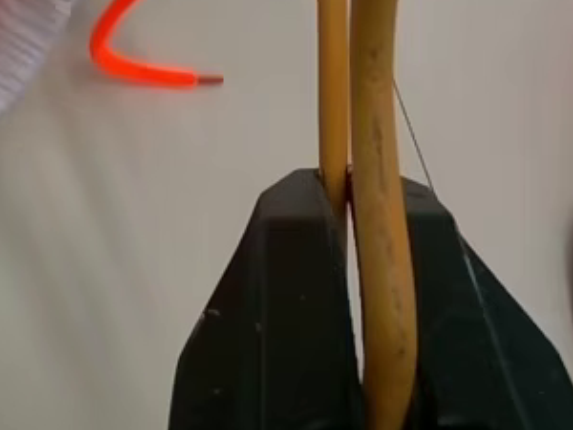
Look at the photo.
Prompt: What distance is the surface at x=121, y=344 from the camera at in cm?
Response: Looks like 18.3 cm.

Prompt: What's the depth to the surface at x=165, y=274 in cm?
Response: Approximately 19.2 cm.

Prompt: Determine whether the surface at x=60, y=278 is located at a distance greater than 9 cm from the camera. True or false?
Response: true

